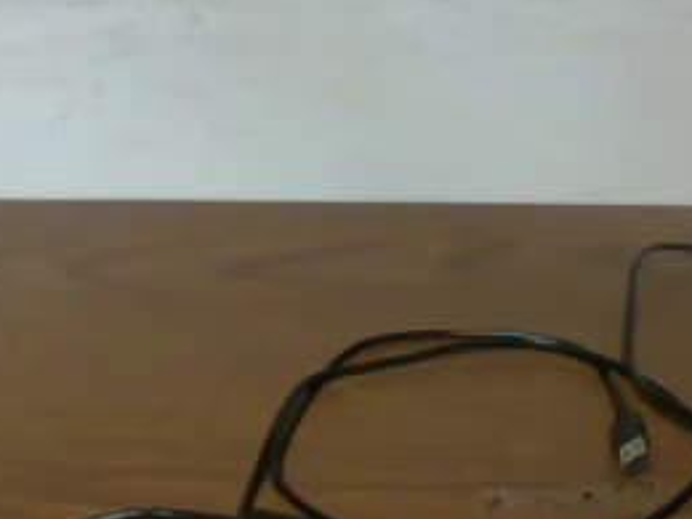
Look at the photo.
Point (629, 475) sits 35 centimeters from the camera.
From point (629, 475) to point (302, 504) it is 14 centimeters.
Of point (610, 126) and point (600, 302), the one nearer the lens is point (600, 302).
